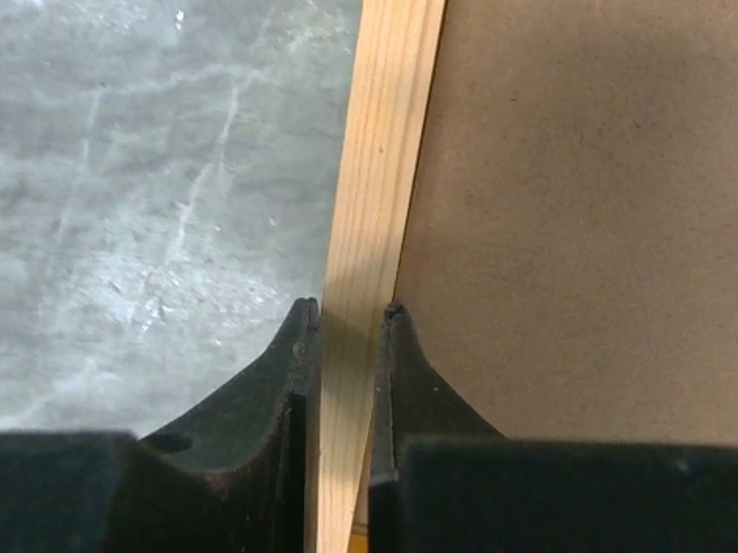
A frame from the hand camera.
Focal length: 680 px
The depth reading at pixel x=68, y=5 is 16cm.
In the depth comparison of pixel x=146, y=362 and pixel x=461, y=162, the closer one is pixel x=461, y=162.
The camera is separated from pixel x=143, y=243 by 17cm.
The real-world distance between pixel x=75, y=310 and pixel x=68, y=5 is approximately 8cm.
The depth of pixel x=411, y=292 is 17cm.
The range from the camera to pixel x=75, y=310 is 18cm.
